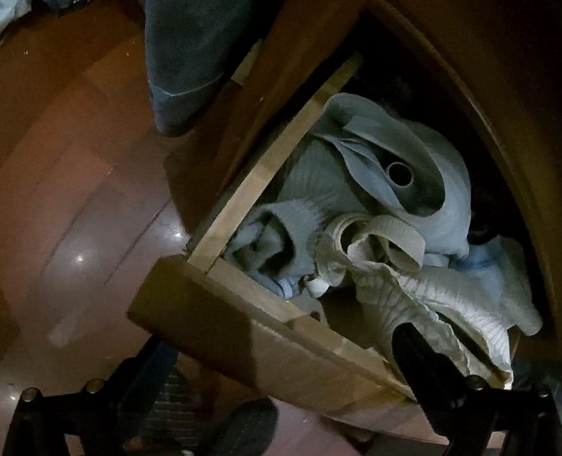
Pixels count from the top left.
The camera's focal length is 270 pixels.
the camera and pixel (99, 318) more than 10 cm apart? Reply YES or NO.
YES
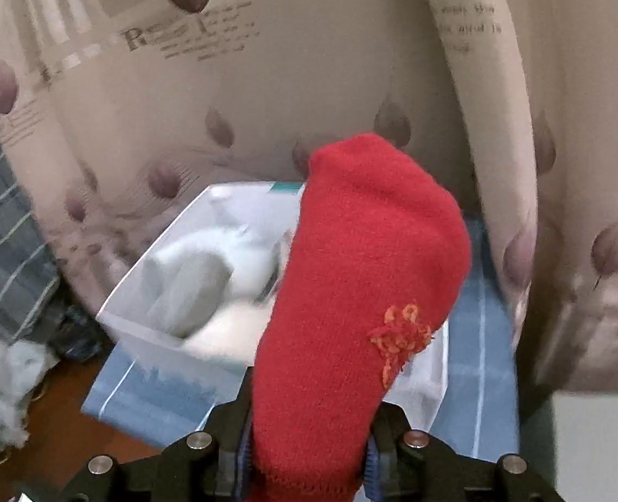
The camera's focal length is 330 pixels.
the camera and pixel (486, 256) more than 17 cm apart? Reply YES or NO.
YES
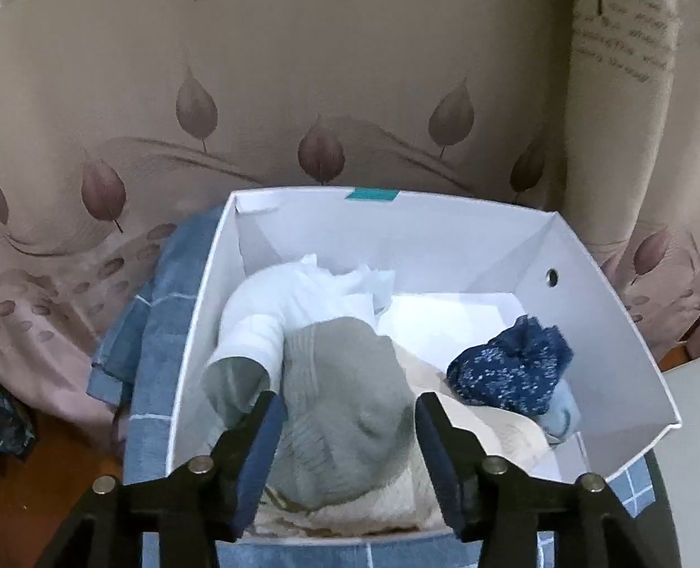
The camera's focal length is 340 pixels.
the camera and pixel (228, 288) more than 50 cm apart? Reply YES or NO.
NO
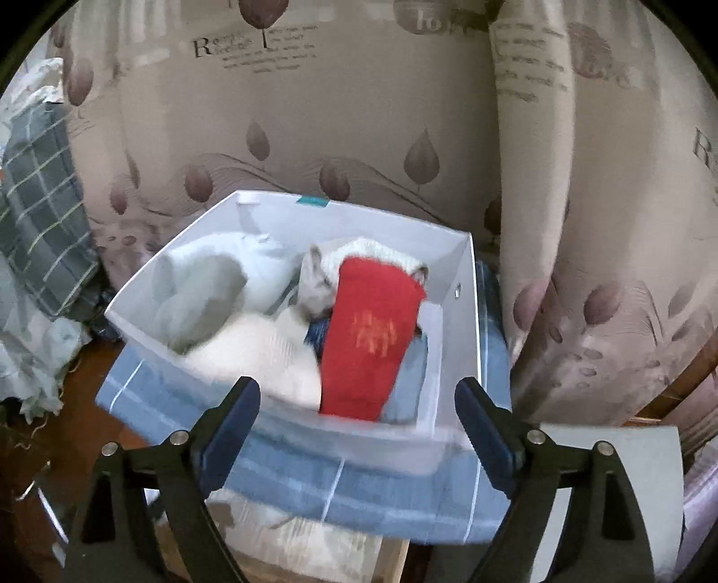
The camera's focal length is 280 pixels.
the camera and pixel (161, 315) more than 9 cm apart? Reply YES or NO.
YES
